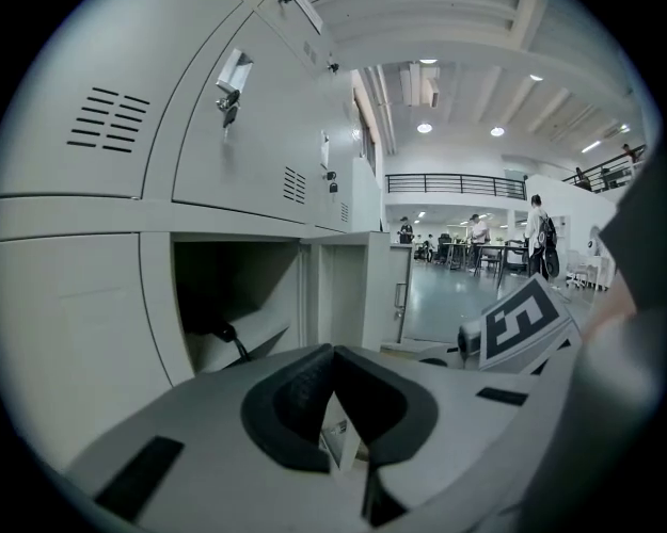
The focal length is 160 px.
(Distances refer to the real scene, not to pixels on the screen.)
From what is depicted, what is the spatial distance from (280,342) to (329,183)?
473 mm

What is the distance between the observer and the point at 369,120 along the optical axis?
3.817 metres

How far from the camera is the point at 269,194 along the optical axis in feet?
0.767

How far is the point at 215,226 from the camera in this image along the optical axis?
16.1 centimetres

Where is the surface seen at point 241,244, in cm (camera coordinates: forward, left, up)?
(44.4, 27.6, 6.5)

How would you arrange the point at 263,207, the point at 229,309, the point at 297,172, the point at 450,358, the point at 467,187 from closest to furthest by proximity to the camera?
the point at 450,358 → the point at 263,207 → the point at 297,172 → the point at 229,309 → the point at 467,187

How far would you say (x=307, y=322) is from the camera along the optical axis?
37.0 cm

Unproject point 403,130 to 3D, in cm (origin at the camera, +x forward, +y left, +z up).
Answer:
(456.7, -260.8, 498.9)

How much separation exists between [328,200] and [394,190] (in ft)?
21.664

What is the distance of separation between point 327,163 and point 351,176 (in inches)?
9.11

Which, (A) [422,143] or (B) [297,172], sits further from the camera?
(A) [422,143]

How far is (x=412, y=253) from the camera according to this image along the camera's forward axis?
55.5 cm

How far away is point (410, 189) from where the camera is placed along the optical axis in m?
5.594

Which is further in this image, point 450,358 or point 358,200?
point 358,200

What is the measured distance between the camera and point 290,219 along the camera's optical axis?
29.1 centimetres

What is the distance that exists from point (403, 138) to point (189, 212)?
7576 millimetres

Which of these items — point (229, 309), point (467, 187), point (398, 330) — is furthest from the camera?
point (467, 187)

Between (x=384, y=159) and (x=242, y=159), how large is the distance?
7212 millimetres

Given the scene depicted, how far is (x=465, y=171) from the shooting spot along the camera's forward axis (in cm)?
446.5

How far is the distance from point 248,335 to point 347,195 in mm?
536

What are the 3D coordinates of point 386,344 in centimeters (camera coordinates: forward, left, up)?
(63.7, -22.8, -33.7)

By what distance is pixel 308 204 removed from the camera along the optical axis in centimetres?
34.1

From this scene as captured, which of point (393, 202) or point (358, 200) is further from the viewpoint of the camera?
point (393, 202)
